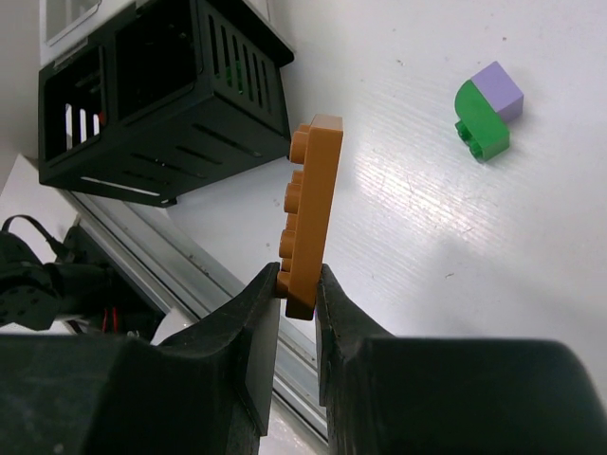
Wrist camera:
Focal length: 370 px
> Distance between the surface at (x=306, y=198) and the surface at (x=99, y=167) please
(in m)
0.247
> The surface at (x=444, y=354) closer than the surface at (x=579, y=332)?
yes
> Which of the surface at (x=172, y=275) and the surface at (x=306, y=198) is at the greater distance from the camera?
surface at (x=172, y=275)
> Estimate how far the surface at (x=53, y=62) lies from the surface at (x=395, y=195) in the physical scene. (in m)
0.309
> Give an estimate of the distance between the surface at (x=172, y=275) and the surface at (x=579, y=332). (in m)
0.369
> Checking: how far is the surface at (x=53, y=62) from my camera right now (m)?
0.313
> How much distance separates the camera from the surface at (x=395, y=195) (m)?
0.297
